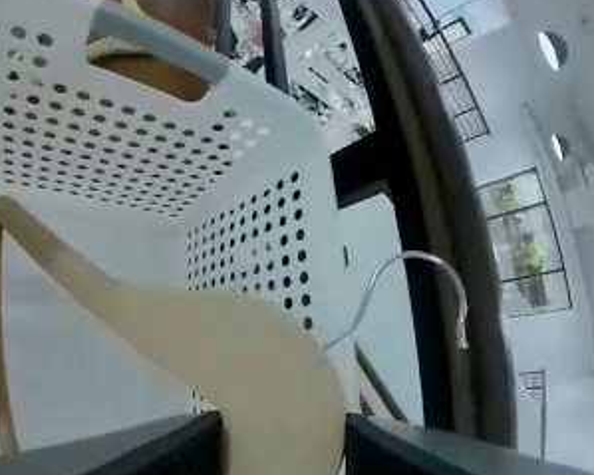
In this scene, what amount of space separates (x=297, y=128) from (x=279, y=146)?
2.3 cm

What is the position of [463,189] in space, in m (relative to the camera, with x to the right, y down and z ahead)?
(0.149, -0.045, 0.252)

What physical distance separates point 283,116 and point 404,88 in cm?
15.5

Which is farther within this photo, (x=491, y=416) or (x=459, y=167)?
(x=459, y=167)

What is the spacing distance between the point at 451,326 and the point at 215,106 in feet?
0.816

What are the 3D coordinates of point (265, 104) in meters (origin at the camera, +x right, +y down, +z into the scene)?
(-0.022, -0.096, 0.209)

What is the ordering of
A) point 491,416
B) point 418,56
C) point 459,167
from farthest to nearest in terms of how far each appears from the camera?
point 418,56
point 459,167
point 491,416

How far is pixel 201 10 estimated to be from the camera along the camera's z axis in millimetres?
499

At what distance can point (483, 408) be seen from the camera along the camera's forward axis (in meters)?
0.195

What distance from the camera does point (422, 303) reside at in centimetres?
25.0

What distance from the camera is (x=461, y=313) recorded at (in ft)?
0.713

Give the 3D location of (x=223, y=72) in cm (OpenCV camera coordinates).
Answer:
(-4.6, -10.7, 18.0)

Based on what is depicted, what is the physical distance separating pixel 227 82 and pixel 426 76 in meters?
0.220

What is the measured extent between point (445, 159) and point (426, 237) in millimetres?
76

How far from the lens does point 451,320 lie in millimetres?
225

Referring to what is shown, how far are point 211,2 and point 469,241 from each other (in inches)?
25.56

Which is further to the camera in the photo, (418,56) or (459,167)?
(418,56)

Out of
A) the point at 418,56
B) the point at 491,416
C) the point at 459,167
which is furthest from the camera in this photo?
the point at 418,56

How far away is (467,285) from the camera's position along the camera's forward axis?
0.227m

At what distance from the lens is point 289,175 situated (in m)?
0.247

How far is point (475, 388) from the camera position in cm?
20.1

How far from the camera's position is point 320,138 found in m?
0.231
